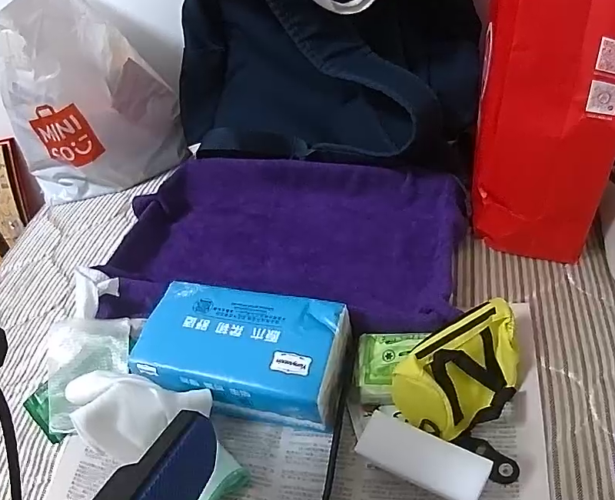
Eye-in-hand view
> Straight-line distance, the spot at (249,188) to the spot at (400,138)? Measure in cm. A rough figure will do.
about 18 centimetres
> Straight-line distance, the spot at (217,268) to the spot at (304,271)? Measure in cm. A rough figure will do.
about 9 centimetres
> Straight-line distance, the spot at (11,215) to the spot at (374,202)? Measure in cm. A rough figure will do.
about 80 centimetres
> the depth at the spot at (304,271)? Measure in cm. A rough figure will do.
about 46 centimetres
> What's the z-distance of the spot at (250,181) from the camera? Measure in cm. A rough figure will do.
about 56 centimetres
> I'd like to know which is nearer the camera: the spot at (11,215) or the spot at (217,268).
the spot at (217,268)
> Checking: how far is the spot at (249,188) from my camera right now? Measure in cm. A rough figure will do.
about 56 centimetres
> From the camera, how far is the spot at (400,138)? Measure in cm. A rough figure will do.
about 50 centimetres
